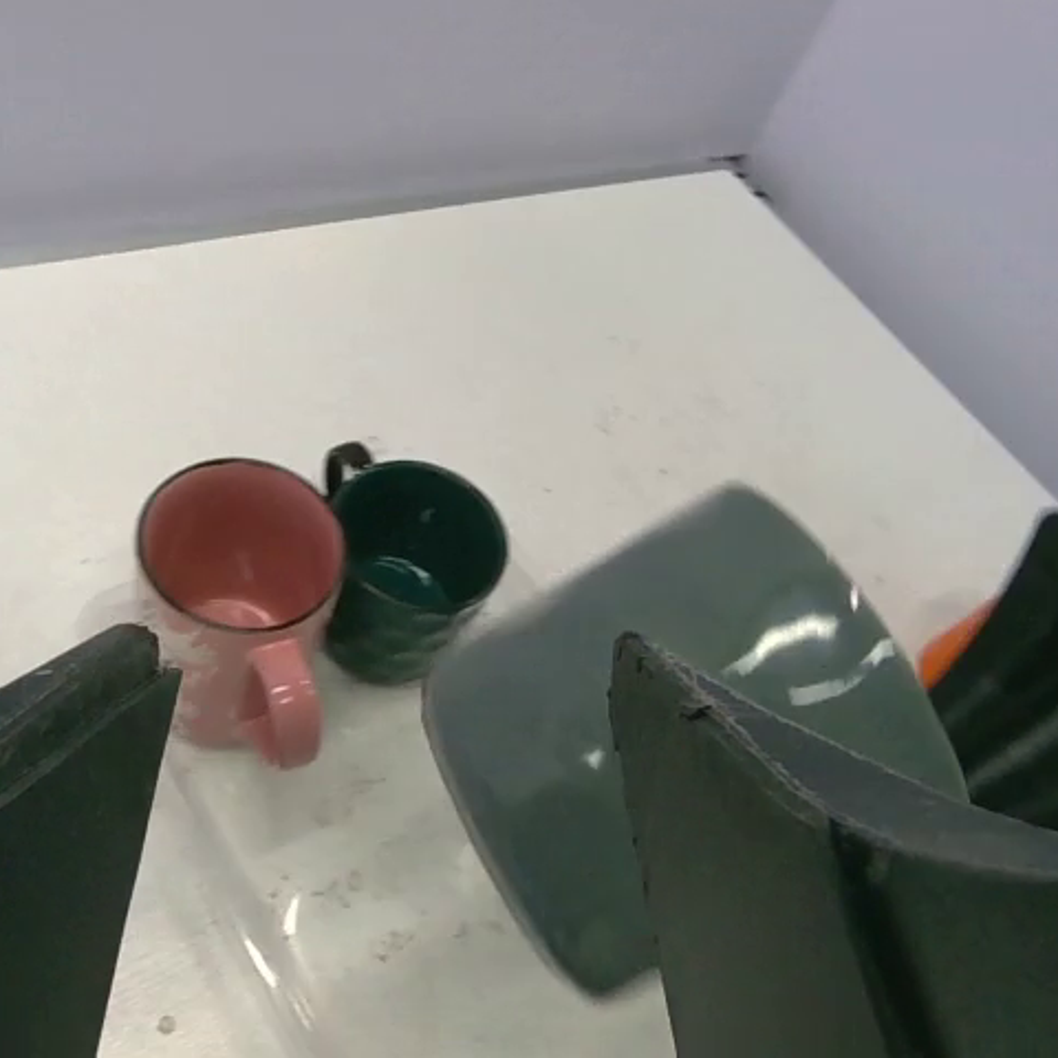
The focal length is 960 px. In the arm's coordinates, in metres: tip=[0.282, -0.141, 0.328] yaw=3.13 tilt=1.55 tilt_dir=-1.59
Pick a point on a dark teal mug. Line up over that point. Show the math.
Dark teal mug: at (424, 534)
Going straight down, the gripper lands at: (210, 1037)
Offset right in the image ≈ 0.074 m
Offset up in the image ≈ 0.240 m
Image right, in the arm's axes = (cos(yaw), sin(yaw)) = (cos(3.13), sin(3.13)) = (-1.000, 0.012)
Image up, in the arm's axes = (-sin(yaw), cos(yaw)) = (-0.012, -1.000)
Move = offset right × image right + offset up × image up = 0.074 × (-1.000, 0.012) + 0.240 × (-0.012, -1.000) = (-0.077, -0.239) m
Goal = tip + move = (0.282, -0.141) + (-0.077, -0.239) = (0.205, -0.380) m
Distance to move = √((-0.077)² + (-0.239)²) = 0.251 m
Already lined up (within 0.02 m)? 0.251 ≥ 0.02, so no
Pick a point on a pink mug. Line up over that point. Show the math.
Pink mug: at (236, 530)
Going straight down, the gripper lands at: (210, 1037)
Offset right in the image ≈ -0.023 m, ignoring height (the point only appears right of the landing spot because of the viewpoint)
Offset up in the image ≈ 0.194 m
Image right, in the arm's axes = (cos(yaw), sin(yaw)) = (cos(3.13), sin(3.13)) = (-1.000, 0.012)
Image up, in the arm's axes = (-sin(yaw), cos(yaw)) = (-0.012, -1.000)
Move = offset right × image right + offset up × image up = -0.023 × (-1.000, 0.012) + 0.194 × (-0.012, -1.000) = (0.021, -0.194) m
Goal = tip + move = (0.282, -0.141) + (0.021, -0.194) = (0.303, -0.335) m
Distance to move = √(0.021² + (-0.194)²) = 0.195 m
Already lined up (within 0.02 m)? 0.195 ≥ 0.02, so no
